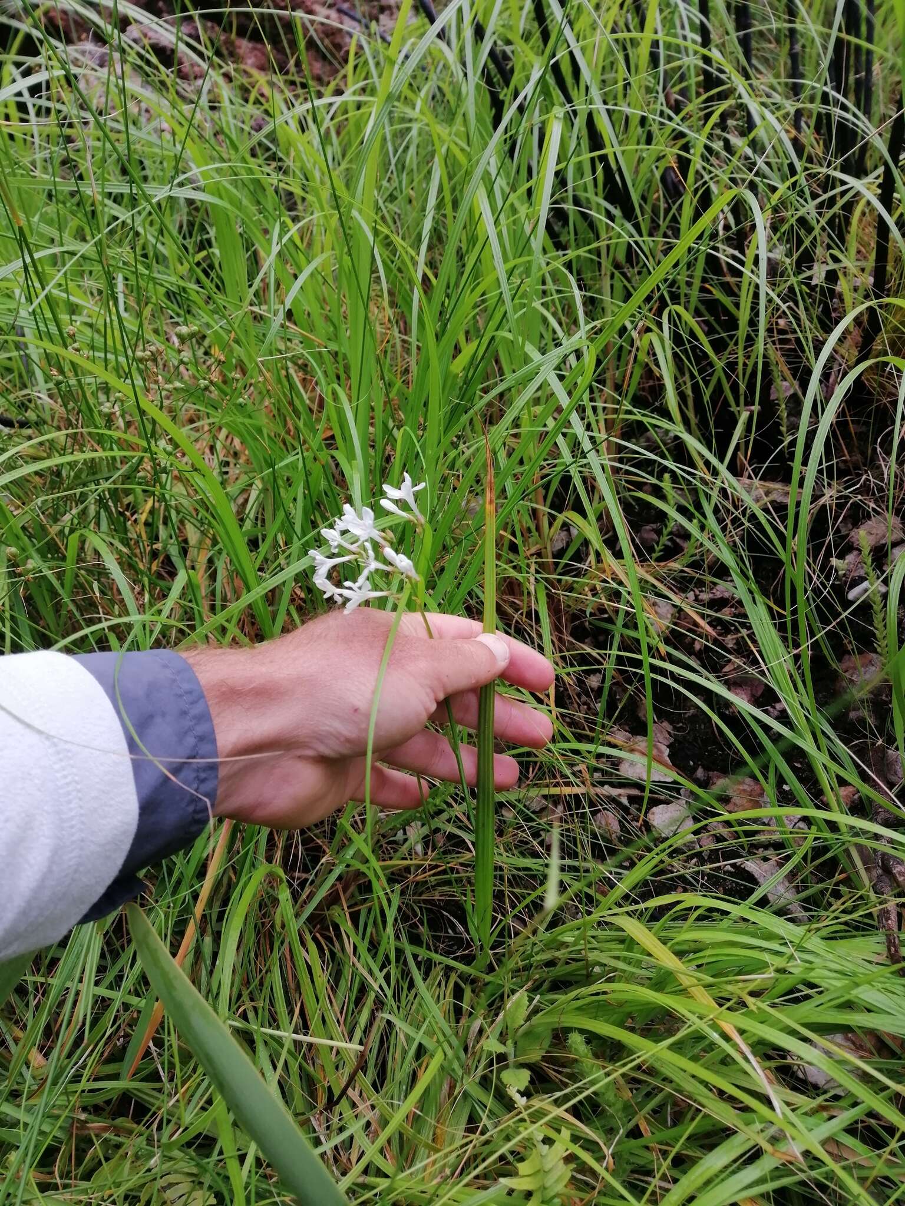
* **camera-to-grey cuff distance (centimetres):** 56
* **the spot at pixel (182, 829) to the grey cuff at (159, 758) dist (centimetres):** 3
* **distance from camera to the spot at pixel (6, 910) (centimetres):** 52
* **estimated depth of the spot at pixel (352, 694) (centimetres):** 59
